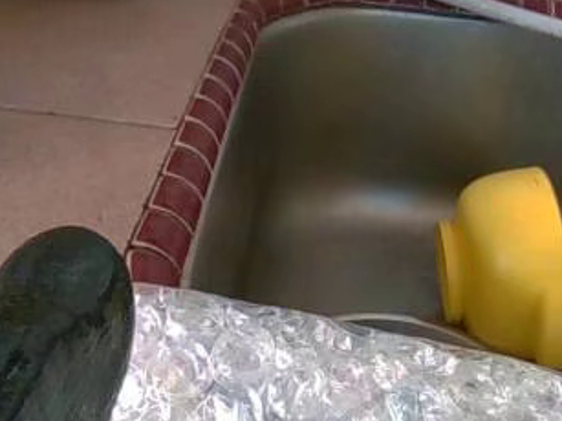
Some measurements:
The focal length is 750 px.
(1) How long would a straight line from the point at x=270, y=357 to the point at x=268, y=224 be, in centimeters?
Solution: It's about 30.6 centimeters.
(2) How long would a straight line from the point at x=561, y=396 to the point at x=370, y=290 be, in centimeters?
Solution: It's about 30.3 centimeters.
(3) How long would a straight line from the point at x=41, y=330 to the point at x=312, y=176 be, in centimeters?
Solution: It's about 39.4 centimeters.
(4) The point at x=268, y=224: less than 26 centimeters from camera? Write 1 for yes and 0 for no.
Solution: 0
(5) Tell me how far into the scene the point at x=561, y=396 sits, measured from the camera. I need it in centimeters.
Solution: About 13.5 centimeters.
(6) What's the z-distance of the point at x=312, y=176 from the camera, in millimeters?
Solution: The point at x=312, y=176 sits about 466 millimeters away.
